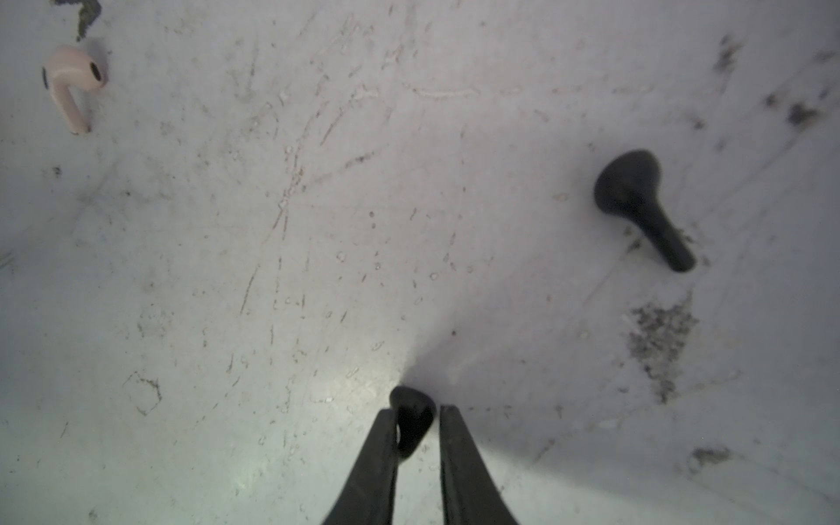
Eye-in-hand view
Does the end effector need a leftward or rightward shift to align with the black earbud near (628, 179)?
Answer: Right
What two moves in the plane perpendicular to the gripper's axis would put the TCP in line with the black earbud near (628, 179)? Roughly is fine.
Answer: Right by 0.05 m / up by 0.07 m
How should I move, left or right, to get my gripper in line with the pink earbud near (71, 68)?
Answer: Left
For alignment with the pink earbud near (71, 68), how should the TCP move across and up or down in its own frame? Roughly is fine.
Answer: Left by 0.14 m / up by 0.10 m
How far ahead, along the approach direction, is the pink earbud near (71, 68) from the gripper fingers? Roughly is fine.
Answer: 0.07 m
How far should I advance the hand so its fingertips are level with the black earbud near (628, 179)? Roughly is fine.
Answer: 0.01 m
